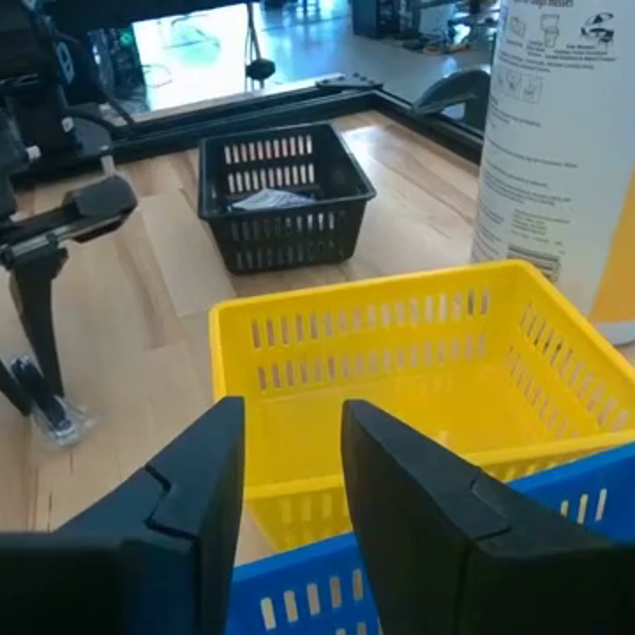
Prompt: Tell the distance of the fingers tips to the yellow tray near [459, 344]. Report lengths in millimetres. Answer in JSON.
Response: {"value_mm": 203}

